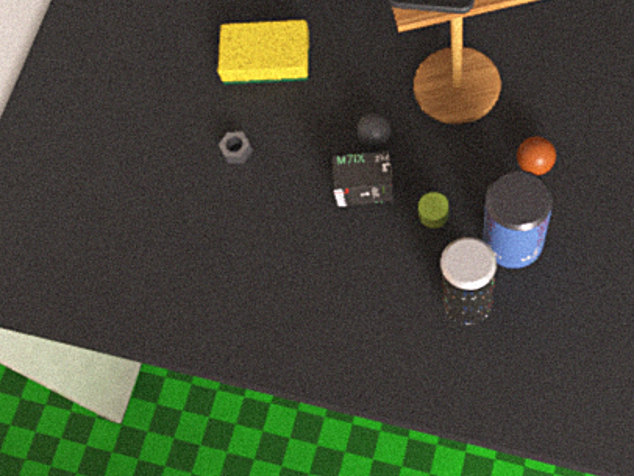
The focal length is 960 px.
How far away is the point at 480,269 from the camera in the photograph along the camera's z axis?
911 mm

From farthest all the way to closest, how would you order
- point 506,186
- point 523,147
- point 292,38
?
point 292,38 > point 523,147 > point 506,186

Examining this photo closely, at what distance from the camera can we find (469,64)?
1135 mm

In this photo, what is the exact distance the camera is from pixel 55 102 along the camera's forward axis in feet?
3.953

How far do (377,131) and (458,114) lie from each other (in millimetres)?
102

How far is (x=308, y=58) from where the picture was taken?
1.174 metres

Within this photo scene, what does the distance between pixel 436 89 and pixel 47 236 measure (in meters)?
0.489

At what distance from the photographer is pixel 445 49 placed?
1146mm

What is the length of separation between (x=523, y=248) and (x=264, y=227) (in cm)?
30.0

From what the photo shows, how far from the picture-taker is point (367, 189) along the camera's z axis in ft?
3.479

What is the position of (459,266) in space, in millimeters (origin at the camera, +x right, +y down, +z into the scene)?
(137, 27, 915)

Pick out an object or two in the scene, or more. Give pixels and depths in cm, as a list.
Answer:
- sponge (264,52): 115.5 cm
- nut (230,142): 114.2 cm
- cylinder (433,209): 105.8 cm

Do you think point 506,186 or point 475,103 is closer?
point 506,186

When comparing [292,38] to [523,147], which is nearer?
[523,147]

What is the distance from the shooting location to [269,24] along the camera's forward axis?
1.169 meters

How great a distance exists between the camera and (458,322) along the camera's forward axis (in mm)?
1028

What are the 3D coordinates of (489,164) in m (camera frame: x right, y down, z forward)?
(0.199, -0.085, 1.094)

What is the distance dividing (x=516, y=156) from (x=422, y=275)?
179 millimetres
